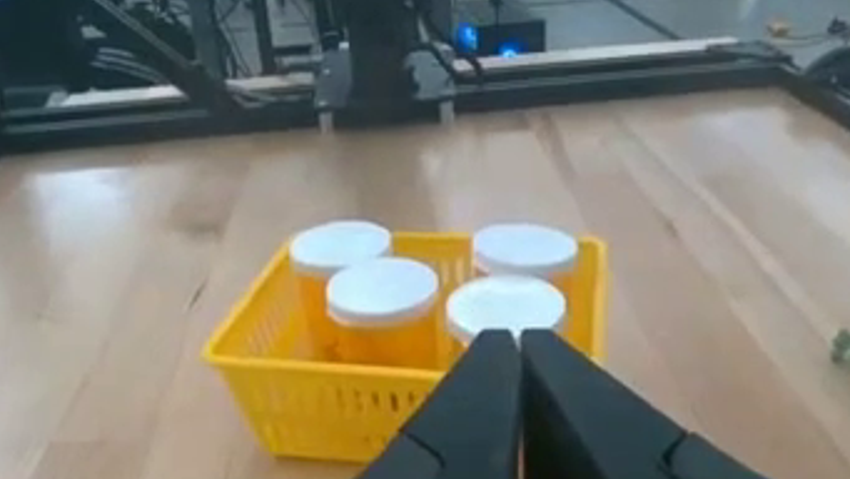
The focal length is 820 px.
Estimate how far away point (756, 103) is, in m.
0.72
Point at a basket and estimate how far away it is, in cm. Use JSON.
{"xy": [330, 412], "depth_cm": 31.8}
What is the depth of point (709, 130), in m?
0.67
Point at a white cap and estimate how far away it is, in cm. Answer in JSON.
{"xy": [380, 290], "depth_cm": 32.7}
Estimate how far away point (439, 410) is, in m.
0.08
